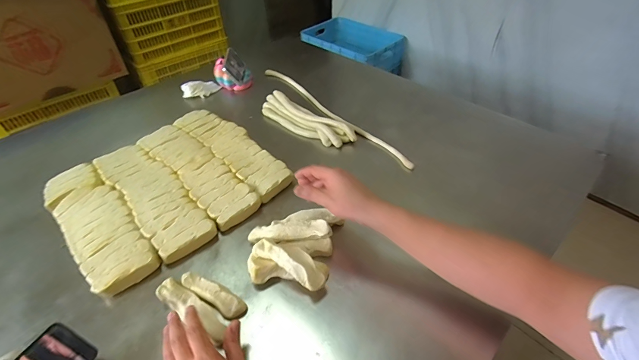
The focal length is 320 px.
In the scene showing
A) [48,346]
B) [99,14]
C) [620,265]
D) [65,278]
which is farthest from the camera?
[99,14]

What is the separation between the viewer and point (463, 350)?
53.5cm

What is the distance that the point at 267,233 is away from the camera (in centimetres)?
59.1

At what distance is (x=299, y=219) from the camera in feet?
1.971

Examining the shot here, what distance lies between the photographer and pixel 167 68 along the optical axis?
78.29 inches

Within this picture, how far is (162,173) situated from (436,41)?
51.41 inches

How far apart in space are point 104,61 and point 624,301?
2190mm

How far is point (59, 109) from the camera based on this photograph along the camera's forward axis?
1.765 m

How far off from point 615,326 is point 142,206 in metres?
0.709

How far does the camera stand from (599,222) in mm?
1203

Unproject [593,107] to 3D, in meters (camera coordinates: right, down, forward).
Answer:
(0.953, -0.253, 1.102)

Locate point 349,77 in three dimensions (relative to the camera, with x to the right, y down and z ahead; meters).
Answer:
(0.103, -0.347, 1.078)

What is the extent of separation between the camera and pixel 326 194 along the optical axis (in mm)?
498

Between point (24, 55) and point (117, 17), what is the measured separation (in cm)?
46.7

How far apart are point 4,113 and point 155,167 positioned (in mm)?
1534

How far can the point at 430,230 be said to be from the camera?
45.5cm

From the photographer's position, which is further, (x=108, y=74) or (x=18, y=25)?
(x=108, y=74)

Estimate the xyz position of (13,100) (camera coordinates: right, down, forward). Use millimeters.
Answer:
(-1532, -398, 1586)

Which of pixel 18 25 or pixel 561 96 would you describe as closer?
pixel 561 96

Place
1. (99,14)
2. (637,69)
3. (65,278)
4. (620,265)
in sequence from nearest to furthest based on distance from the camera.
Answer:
(65,278)
(637,69)
(620,265)
(99,14)

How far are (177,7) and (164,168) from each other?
5.125 feet

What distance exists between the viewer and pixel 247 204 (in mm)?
651

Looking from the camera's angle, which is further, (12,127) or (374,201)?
(12,127)
